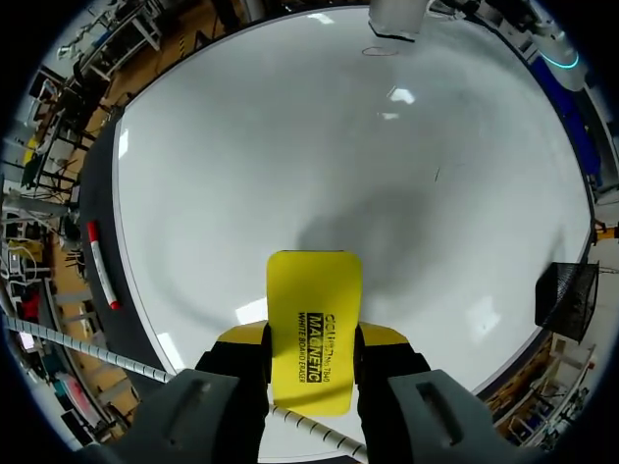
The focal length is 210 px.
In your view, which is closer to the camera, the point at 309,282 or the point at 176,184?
the point at 309,282

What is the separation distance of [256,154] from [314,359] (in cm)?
15.9

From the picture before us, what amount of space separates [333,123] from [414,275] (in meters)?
0.146

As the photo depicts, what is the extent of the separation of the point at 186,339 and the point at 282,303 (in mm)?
149

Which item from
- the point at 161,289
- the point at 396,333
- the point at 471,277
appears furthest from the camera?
the point at 161,289

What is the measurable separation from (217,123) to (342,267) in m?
0.184

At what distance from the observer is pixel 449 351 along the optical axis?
14.0cm

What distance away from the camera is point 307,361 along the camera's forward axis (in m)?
0.089

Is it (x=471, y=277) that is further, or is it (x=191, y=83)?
(x=191, y=83)

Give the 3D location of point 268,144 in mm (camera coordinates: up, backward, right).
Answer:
(76, -166, -36)

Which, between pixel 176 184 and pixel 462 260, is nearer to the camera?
pixel 462 260

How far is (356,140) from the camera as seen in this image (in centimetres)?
16.0

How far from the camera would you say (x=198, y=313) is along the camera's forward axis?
0.527 ft

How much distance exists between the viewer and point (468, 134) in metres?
0.153

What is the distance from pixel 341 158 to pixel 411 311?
0.139 m

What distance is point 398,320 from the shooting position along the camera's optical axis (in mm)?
148

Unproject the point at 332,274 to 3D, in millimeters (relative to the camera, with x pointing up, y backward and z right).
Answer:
(-20, -94, 10)

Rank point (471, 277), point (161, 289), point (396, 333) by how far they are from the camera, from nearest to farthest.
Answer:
point (396, 333)
point (471, 277)
point (161, 289)

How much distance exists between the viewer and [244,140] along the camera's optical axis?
168 mm

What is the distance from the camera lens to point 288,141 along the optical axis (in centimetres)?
16.5

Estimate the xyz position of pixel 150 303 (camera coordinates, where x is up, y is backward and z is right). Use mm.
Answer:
(-77, -166, -173)

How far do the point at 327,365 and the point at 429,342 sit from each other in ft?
0.383

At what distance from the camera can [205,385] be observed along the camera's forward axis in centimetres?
4.6
